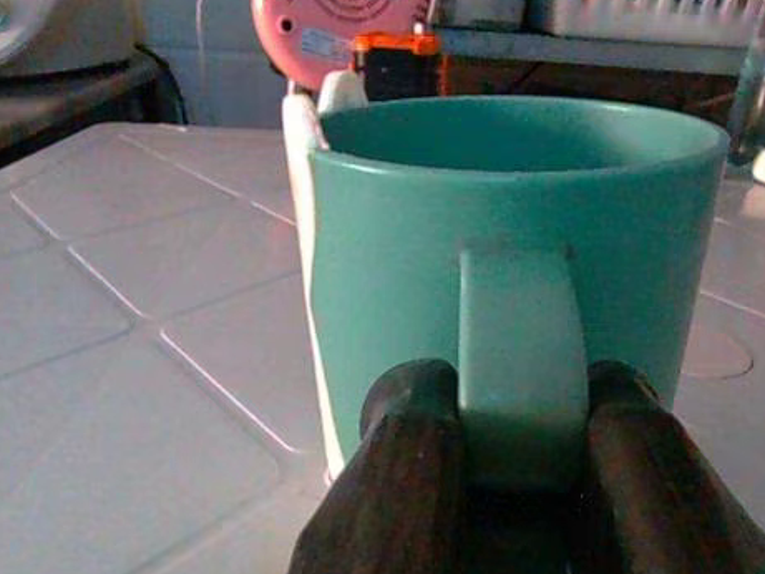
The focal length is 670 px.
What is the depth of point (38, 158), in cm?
45.2
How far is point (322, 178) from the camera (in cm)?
10.9
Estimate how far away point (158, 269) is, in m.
0.296
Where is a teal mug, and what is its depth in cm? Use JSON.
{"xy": [518, 239], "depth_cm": 9.7}
